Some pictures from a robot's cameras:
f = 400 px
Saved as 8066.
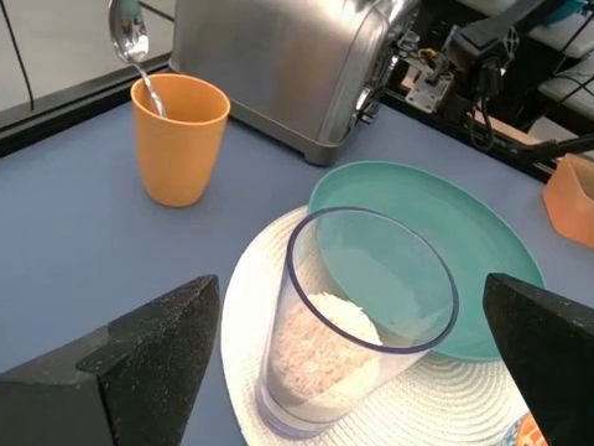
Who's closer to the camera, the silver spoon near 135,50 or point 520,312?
point 520,312
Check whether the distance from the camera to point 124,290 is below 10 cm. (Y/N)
N
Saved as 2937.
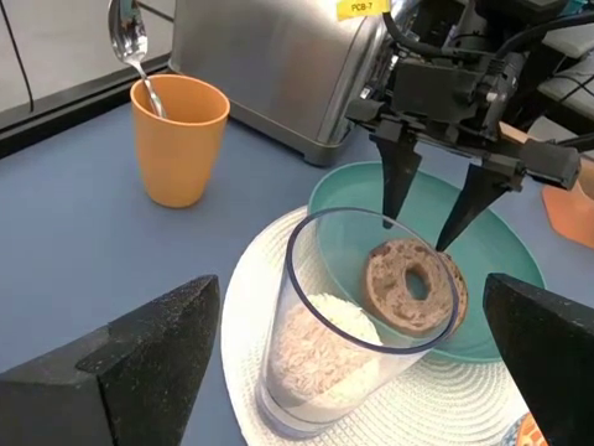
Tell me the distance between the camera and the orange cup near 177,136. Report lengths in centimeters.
32.6 cm
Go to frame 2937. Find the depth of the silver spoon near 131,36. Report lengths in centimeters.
32.0 cm
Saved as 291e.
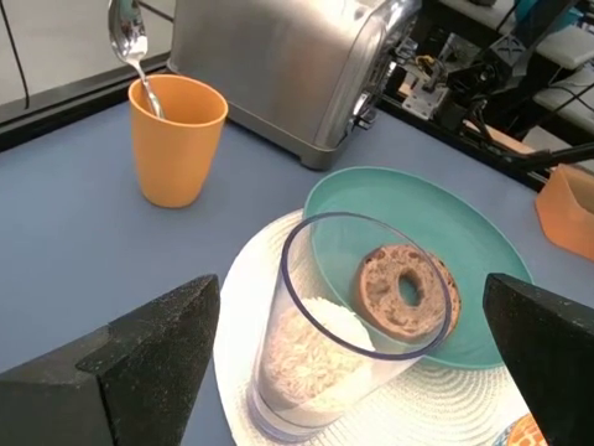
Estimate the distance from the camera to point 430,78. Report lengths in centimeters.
74.9 cm
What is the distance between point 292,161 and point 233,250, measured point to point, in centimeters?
17.4 cm
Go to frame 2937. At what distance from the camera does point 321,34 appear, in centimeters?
41.3 cm
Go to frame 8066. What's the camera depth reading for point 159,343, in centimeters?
7.6 cm
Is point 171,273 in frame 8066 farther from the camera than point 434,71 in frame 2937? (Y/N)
Y
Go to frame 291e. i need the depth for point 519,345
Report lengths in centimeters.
8.8 cm
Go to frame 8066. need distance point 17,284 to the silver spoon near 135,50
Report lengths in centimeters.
20.1 cm
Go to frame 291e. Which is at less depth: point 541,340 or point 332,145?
point 541,340
